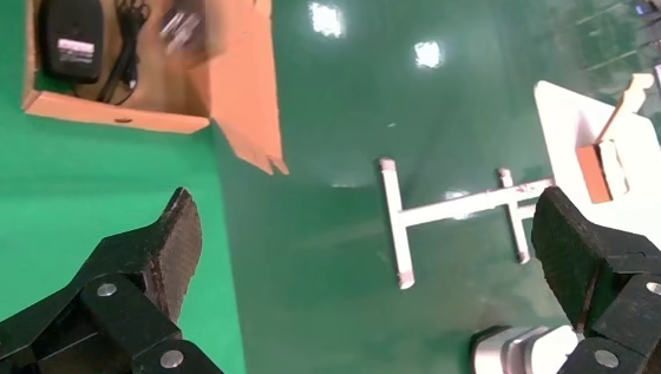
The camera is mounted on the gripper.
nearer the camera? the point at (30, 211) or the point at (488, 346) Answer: point at (30, 211)
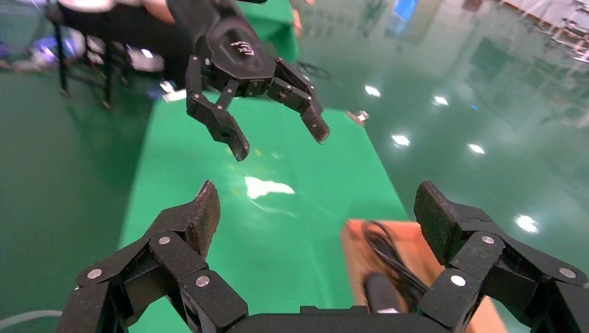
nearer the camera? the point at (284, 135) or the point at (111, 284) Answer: point at (111, 284)
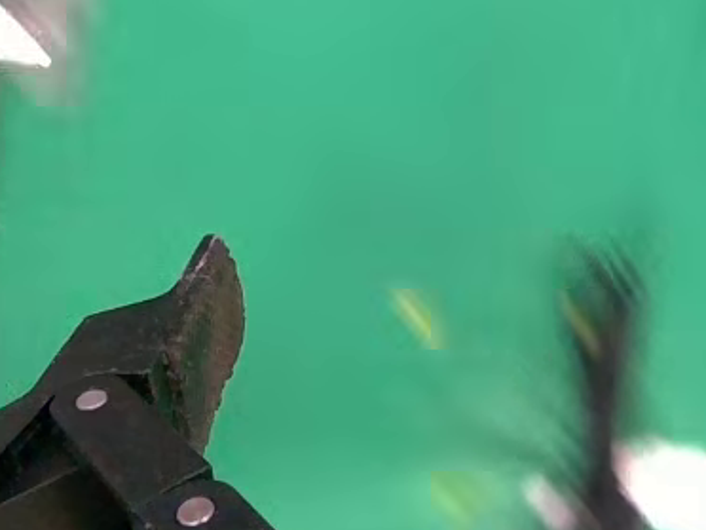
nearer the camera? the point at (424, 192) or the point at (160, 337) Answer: point at (160, 337)
